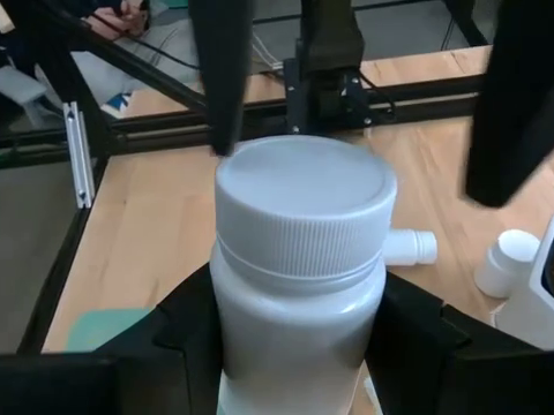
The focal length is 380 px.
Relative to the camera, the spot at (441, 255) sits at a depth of 43 cm.
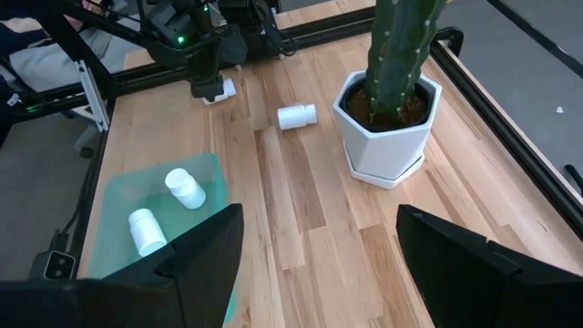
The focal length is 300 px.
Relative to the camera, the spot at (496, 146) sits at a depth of 49 cm.
